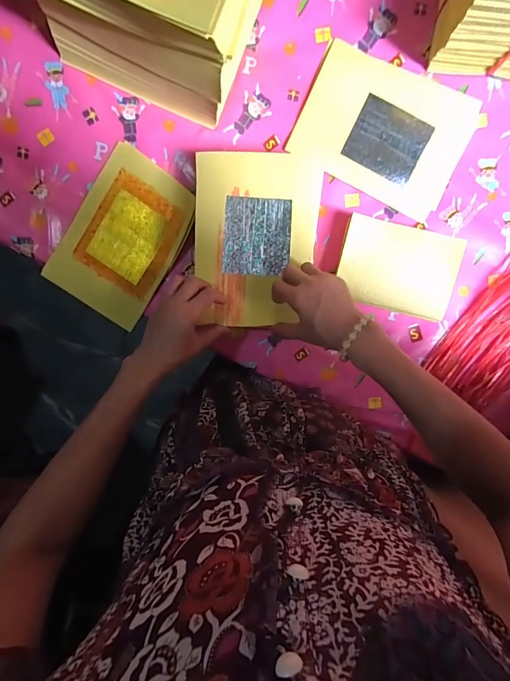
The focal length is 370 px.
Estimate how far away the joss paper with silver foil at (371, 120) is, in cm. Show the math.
Edge pixels: (307, 97), (457, 165)
Physical span ~ 23.4 cm
Span in pixels = sqrt((457 - 307)**2 + (165 - 97)**2) = 165 px
Depth = focal length * physical span / span in pixels = 370 * 23.4 / 165 = 52.5 cm
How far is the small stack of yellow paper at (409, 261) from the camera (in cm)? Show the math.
Edge pixels: (340, 254), (455, 282)
Physical span ~ 17.1 cm
Span in pixels = sqrt((455 - 340)**2 + (282 - 254)**2) = 118 px
Depth = focal length * physical span / span in pixels = 370 * 17.1 / 118 = 53.6 cm
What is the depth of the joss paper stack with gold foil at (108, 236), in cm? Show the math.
Edge pixels: (165, 171), (85, 305)
Physical span ~ 23.0 cm
Span in pixels = sqrt((165 - 85)**2 + (305 - 171)**2) = 156 px
Depth = focal length * physical span / span in pixels = 370 * 23.0 / 156 = 54.6 cm
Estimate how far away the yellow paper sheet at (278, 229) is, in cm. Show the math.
Edge pixels: (258, 152), (258, 327)
Physical span ~ 23.5 cm
Span in pixels = 327 - 152 = 175 px
Depth = focal length * physical span / span in pixels = 370 * 23.5 / 175 = 49.7 cm
